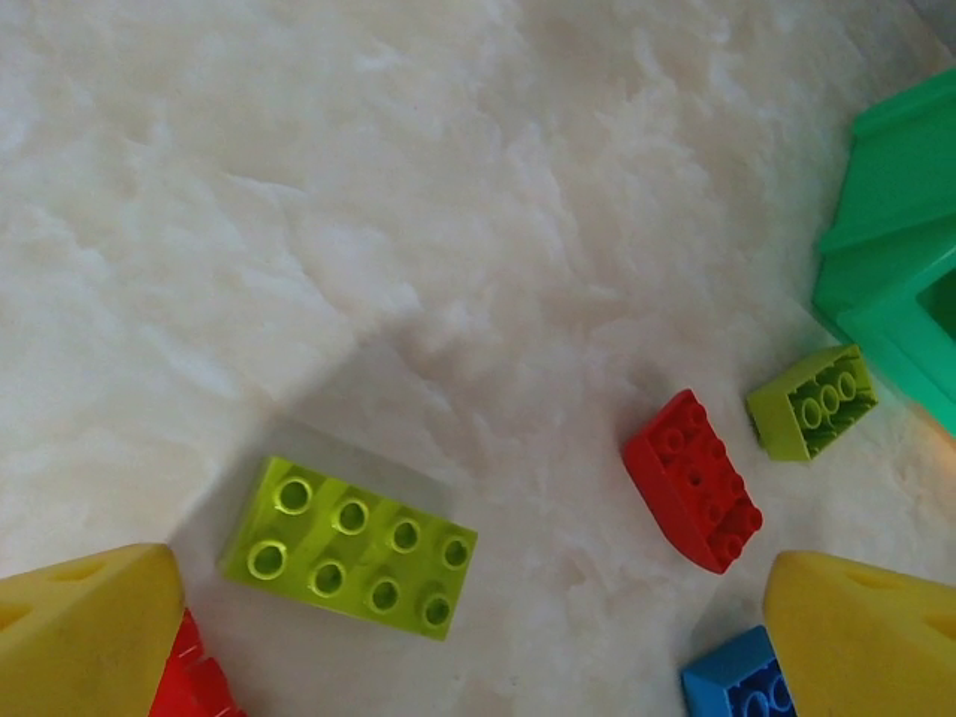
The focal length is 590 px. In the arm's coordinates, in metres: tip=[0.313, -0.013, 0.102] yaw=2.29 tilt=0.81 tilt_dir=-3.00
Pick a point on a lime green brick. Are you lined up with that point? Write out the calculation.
Lime green brick: at (320, 541)
Going straight down, the gripper lands at: (337, 539)
Gap right in the picture ≈ -0.004 m
Gap up in the picture ≈ 0.000 m
Picture right, in the arm's axes = (cos(yaw), sin(yaw)) = (cos(2.29), sin(2.29)) = (-0.659, 0.752)
Picture up, in the arm's axes = (-sin(yaw), cos(yaw)) = (-0.752, -0.659)
Move = gap right · picture right + gap up · picture up = -0.004 · (-0.659, 0.752) + 0.000 · (-0.752, -0.659) = (0.003, -0.003) m
Goal = tip + move = (0.313, -0.013) + (0.003, -0.003) = (0.316, -0.016) m
Length of the move = √(0.003² + (-0.003)²) = 0.004 m
Lined up (within 0.02 m)? 0.004 < 0.02, so yes
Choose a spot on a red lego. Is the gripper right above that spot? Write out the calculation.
Red lego: at (678, 466)
Going straight down, the gripper lands at: (337, 539)
Gap right in the picture ≈ 0.125 m
Gap up in the picture ≈ 0.022 m
Picture right, in the arm's axes = (cos(yaw), sin(yaw)) = (cos(2.29), sin(2.29)) = (-0.659, 0.752)
Picture up, in the arm's axes = (-sin(yaw), cos(yaw)) = (-0.752, -0.659)
Move = gap right · picture right + gap up · picture up = 0.125 · (-0.659, 0.752) + 0.022 · (-0.752, -0.659) = (-0.099, 0.080) m
Goal = tip + move = (0.313, -0.013) + (-0.099, 0.080) = (0.214, 0.067) m
Length of the move = √((-0.099)² + 0.080²) = 0.127 m
Lined up (within 0.02 m)? 0.127 ≥ 0.02, so no
